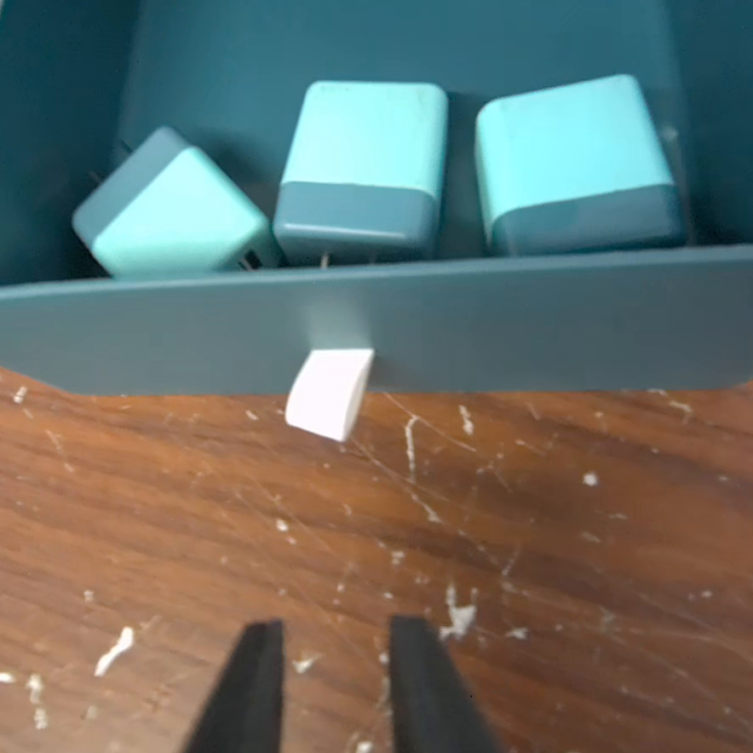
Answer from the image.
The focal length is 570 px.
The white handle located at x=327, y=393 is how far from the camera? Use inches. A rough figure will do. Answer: 5 inches, roughly.
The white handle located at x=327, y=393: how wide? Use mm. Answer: Maybe 15 millimetres.
